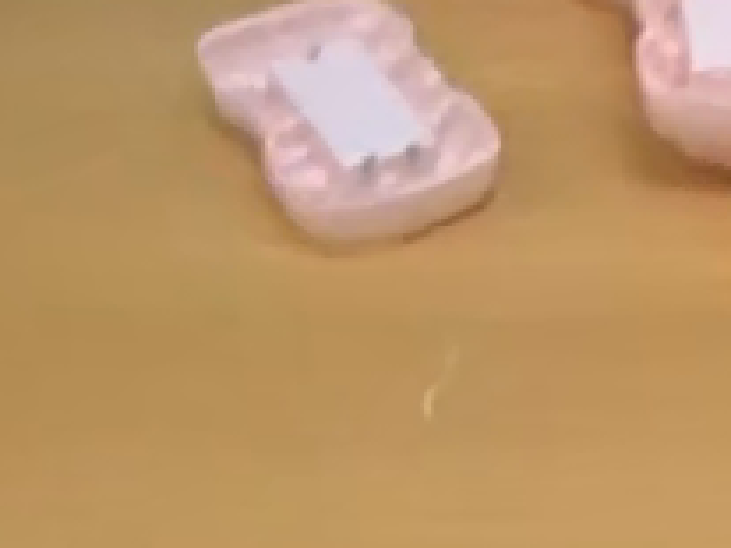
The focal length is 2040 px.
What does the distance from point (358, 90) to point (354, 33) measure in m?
0.029

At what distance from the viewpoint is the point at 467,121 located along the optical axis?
0.520 meters

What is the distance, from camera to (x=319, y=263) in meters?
0.491

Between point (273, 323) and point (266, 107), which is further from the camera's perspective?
point (266, 107)

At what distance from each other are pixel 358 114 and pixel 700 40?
0.089 meters

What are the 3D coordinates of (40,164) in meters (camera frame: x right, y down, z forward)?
(-0.084, -0.028, 0.534)

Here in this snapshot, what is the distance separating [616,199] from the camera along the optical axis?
0.510 metres

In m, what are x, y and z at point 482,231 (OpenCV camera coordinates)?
(0.029, -0.010, 0.500)

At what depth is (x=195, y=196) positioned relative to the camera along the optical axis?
51.4 cm

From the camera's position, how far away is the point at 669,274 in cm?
48.8

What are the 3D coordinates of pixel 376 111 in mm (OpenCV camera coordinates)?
(3, -41, 522)

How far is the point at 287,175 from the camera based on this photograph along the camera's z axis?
50.9 centimetres

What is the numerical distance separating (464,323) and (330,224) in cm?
4.5

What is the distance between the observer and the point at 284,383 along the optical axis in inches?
18.18

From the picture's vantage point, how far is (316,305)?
480 millimetres

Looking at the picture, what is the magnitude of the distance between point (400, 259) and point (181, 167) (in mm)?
69

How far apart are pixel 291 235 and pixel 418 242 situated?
31mm

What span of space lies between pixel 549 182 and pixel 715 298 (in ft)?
0.189

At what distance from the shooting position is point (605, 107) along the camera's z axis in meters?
0.536
